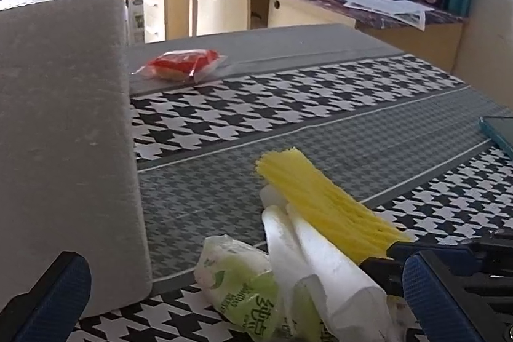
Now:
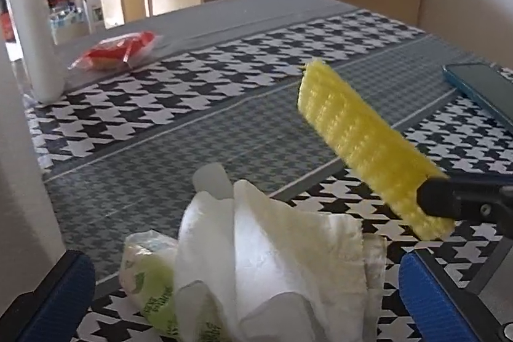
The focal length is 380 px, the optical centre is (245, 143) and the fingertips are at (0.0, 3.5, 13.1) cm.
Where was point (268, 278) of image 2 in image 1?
[347, 280]
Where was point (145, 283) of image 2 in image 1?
[225, 280]
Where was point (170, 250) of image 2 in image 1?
[250, 253]
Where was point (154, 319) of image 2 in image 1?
[231, 313]
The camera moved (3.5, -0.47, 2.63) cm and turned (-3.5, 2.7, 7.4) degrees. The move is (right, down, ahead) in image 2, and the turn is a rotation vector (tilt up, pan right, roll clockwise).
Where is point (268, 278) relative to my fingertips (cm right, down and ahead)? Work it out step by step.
In image 1: (347, 280)
Lens distortion: too large to triangulate
Estimated depth ≈ 11.7 cm
Right of the camera = (x - centre x) · depth / focal length = (268 - 245) · 11.7 / 380 = 0.7 cm
Down from the camera = (y - centre y) · depth / focal length = (278 - 143) · 11.7 / 380 = 4.2 cm
Offset = (right, down, depth) - fingertips = (0.7, 4.2, 11.7) - (0.0, 3.5, 13.1) = (0.7, 0.7, -1.4) cm
Between the fingers? yes
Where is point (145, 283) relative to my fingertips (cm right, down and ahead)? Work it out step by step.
In image 1: (225, 280)
Lens distortion: too large to triangulate
Estimated depth ≈ 15.9 cm
Right of the camera ≈ -4.5 cm
Down from the camera ≈ 6.3 cm
Offset = (right, down, depth) - fingertips = (-4.5, 6.3, 15.9) - (0.0, 3.5, 13.1) = (-4.5, 2.8, 2.8) cm
Between the fingers? no
